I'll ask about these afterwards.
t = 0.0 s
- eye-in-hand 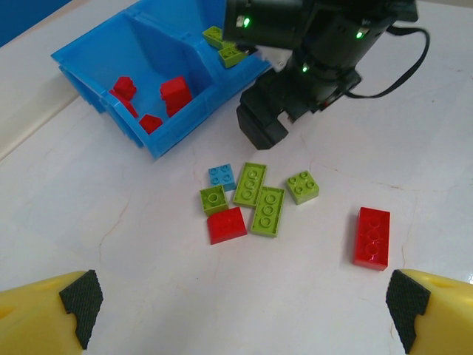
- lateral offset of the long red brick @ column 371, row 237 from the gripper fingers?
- right 14.5 centimeters
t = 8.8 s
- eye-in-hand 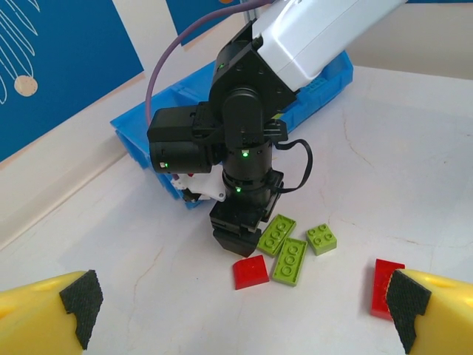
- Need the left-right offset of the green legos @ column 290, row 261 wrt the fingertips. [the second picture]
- right 7.0 centimeters
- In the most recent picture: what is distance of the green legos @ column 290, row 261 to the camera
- about 39.6 centimeters
